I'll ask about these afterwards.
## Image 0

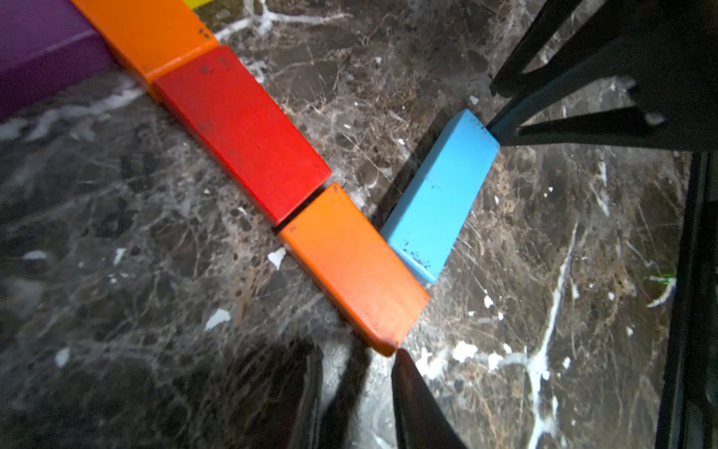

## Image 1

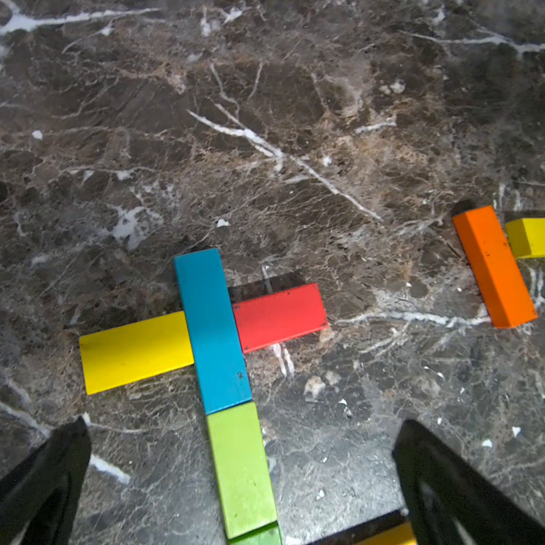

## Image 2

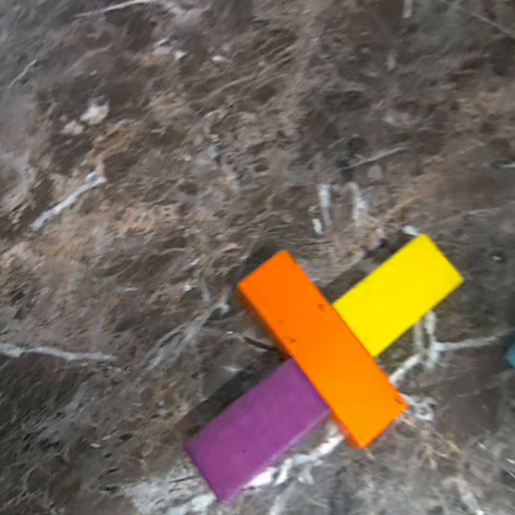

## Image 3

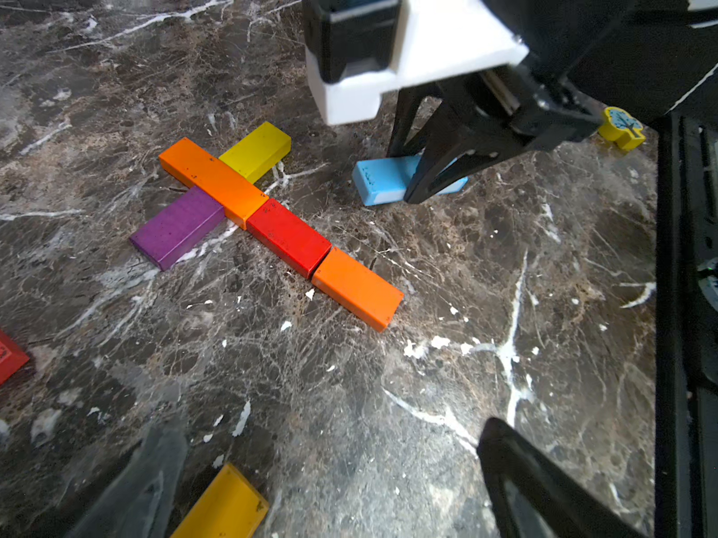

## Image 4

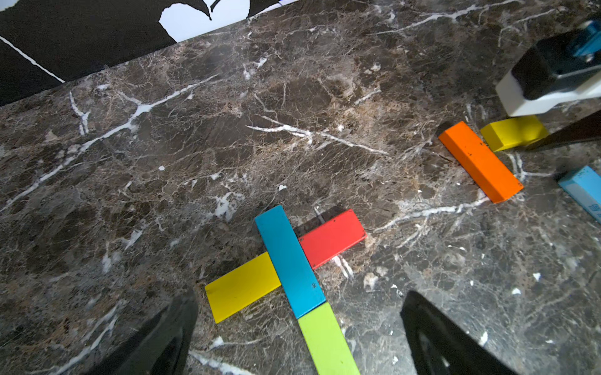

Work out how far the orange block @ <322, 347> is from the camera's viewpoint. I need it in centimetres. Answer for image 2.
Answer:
23.6
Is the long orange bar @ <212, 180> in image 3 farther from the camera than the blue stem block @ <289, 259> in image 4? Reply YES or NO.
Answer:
YES.
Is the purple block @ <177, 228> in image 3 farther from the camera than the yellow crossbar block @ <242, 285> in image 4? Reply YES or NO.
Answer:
YES.
